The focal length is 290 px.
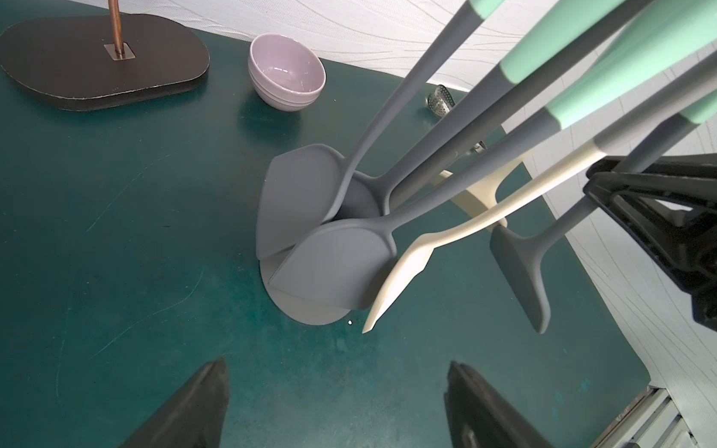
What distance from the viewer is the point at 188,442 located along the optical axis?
0.235 feet

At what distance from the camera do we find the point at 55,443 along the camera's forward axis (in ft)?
0.660

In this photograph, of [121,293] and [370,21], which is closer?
[121,293]

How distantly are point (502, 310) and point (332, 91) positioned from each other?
463 millimetres

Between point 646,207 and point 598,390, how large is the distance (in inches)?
20.94

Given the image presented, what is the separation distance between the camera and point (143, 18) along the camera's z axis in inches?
14.39

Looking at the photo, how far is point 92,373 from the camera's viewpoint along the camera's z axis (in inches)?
8.86

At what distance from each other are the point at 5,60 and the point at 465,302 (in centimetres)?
62.6

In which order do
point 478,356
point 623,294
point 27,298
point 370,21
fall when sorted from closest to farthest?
point 27,298, point 478,356, point 370,21, point 623,294

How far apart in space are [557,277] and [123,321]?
72.3 centimetres

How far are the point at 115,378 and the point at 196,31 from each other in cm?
45.4

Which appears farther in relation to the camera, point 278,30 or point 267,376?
point 278,30

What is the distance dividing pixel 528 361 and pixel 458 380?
1.589 feet

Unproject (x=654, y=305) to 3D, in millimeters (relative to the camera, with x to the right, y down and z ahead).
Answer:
(605, 157, 646)

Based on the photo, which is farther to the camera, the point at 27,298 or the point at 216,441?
the point at 27,298

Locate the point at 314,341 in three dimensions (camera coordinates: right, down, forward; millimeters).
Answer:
(-52, 124, 327)

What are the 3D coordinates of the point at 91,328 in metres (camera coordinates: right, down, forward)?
(-0.232, 0.085, 0.235)

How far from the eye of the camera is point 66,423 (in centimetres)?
20.7

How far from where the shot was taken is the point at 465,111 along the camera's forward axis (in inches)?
5.17

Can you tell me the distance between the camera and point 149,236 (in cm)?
28.4

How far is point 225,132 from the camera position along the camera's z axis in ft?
1.241

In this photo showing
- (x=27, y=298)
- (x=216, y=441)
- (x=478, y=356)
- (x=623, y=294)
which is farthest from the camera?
(x=623, y=294)

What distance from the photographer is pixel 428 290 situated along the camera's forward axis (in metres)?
0.442
